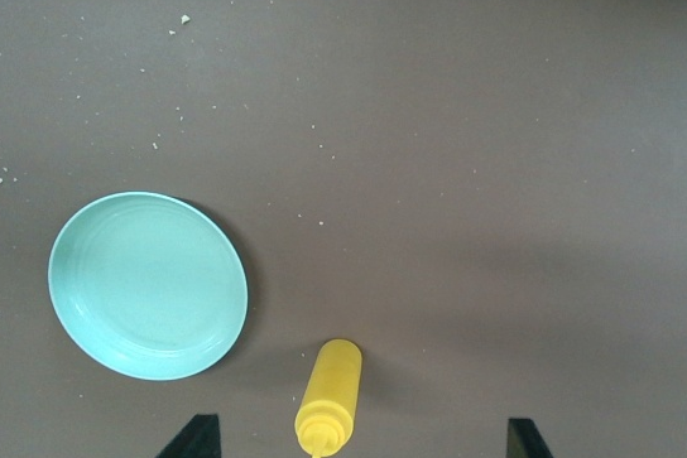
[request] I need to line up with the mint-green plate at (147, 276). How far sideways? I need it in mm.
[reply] It comes to 250 millimetres left.
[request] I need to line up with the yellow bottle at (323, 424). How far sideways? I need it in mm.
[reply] It comes to 48 millimetres left.
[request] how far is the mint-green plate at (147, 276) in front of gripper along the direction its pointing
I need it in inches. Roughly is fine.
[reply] The mint-green plate at (147, 276): 14 inches.
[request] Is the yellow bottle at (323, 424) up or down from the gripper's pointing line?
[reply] Go down.
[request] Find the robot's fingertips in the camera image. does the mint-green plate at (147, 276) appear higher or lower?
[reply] In the camera image, the mint-green plate at (147, 276) appears higher than the robot's fingertips.
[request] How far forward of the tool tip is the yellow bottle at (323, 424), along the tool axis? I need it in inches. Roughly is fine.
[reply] 8 inches more.
